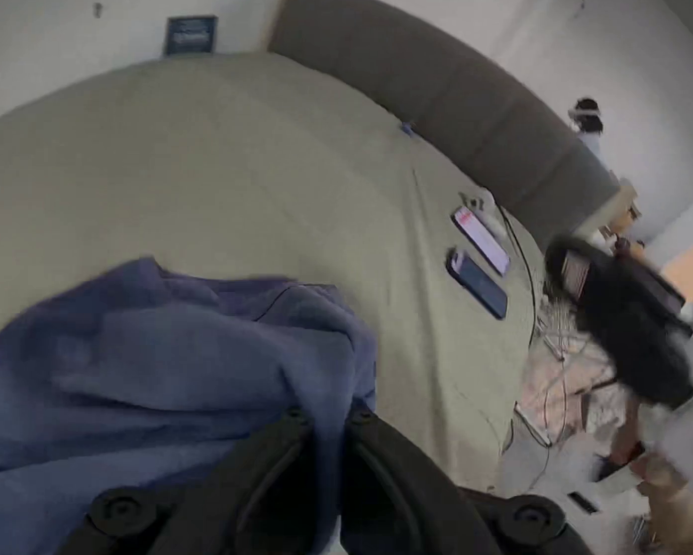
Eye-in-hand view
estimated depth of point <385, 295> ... 13.7 inches
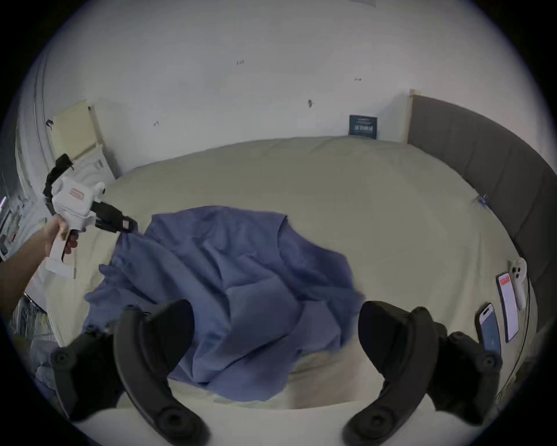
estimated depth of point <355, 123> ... 29.5 inches
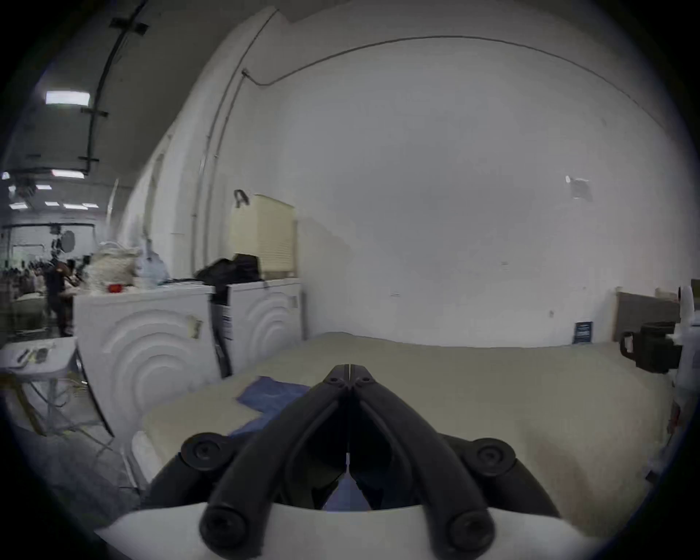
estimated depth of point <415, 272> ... 44.5 inches
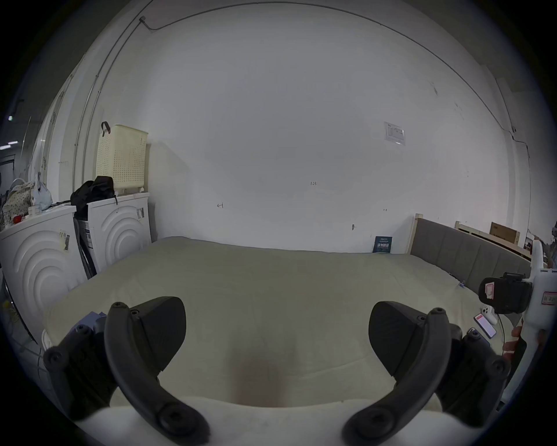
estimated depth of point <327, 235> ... 45.2 inches
